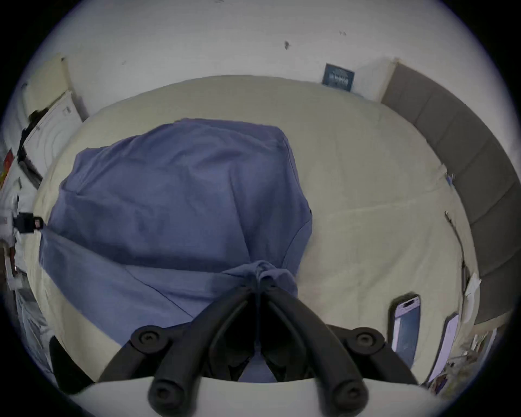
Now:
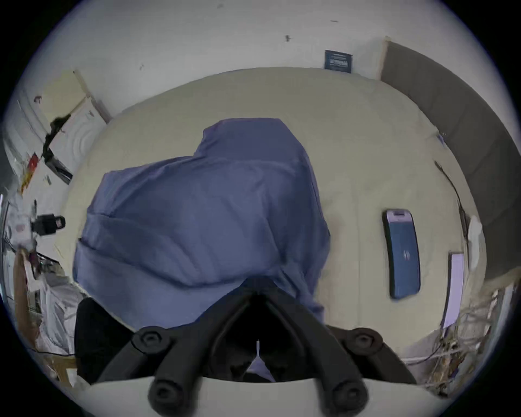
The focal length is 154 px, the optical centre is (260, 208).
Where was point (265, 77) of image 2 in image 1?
[251, 86]
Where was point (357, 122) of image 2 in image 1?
[367, 161]
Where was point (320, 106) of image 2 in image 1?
[320, 133]
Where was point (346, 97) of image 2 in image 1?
[350, 121]
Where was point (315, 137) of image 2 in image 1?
[312, 189]
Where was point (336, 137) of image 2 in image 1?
[343, 189]
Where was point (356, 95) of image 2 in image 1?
[362, 119]
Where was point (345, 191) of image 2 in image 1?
[348, 290]
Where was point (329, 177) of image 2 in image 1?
[329, 268]
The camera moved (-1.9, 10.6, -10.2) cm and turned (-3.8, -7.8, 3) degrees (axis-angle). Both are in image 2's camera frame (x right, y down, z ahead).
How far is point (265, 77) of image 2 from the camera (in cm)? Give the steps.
In image 1: (251, 86)
Lens distortion: too large to triangulate
Depth ≈ 51.2 cm
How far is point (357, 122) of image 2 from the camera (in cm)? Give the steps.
In image 1: (367, 161)
Lens distortion: too large to triangulate
Depth ≈ 30.5 cm
